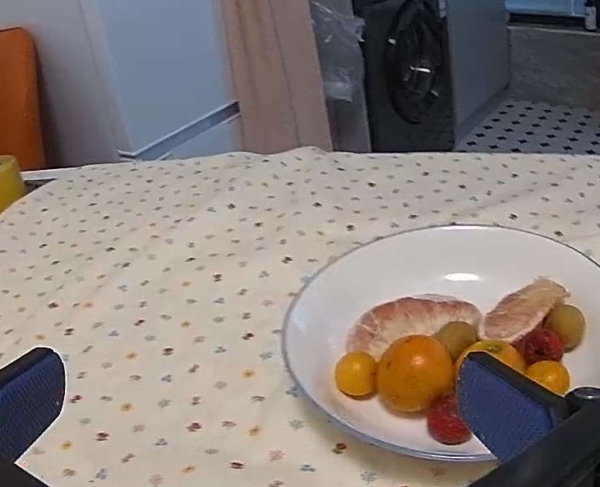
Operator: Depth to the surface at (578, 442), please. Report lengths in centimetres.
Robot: approximately 7.5 cm
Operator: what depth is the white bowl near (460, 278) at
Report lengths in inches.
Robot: approximately 16.2 in
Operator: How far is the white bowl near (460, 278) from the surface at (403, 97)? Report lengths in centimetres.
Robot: approximately 165.1 cm
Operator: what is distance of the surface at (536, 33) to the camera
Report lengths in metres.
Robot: approximately 2.584 m
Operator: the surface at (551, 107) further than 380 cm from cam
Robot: no
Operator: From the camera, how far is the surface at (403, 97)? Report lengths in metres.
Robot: approximately 1.966 m
